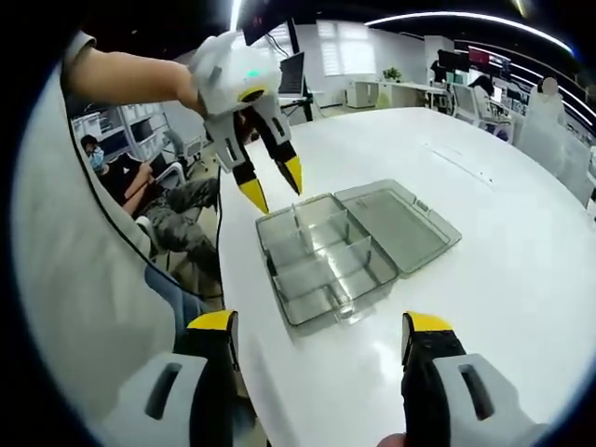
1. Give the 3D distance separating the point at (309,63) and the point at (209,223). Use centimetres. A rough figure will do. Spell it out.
four hundred thirteen centimetres
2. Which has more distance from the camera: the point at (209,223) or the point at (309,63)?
the point at (309,63)
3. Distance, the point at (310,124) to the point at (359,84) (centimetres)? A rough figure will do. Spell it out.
four hundred eighteen centimetres
